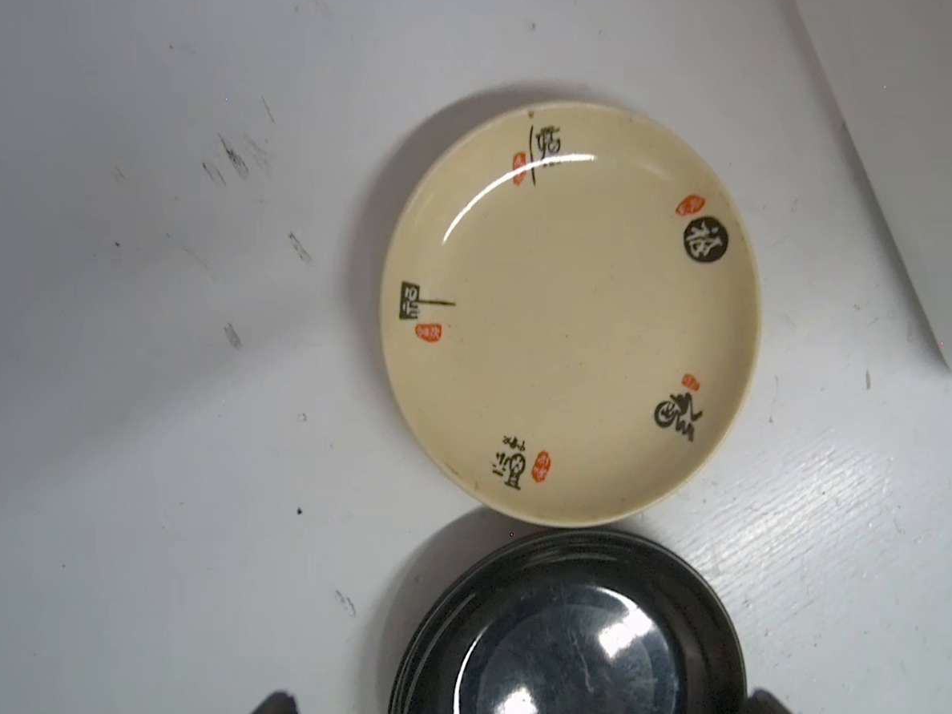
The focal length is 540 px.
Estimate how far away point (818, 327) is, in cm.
24.5
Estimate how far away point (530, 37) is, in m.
0.215
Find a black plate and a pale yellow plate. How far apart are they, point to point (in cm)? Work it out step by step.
Black plate: pixel (571, 674), depth ≈ 22.5 cm
Pale yellow plate: pixel (571, 296), depth ≈ 22.4 cm
Offset in the image plane ≈ 14.7 cm
Depth offset = 22.5 - 22.4 = 0.1 cm
Straight-line distance = √(offset in the image plane² + depth offset²) = √(14.7² + 0.1²) = 14.7 cm
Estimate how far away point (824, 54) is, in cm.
22.0
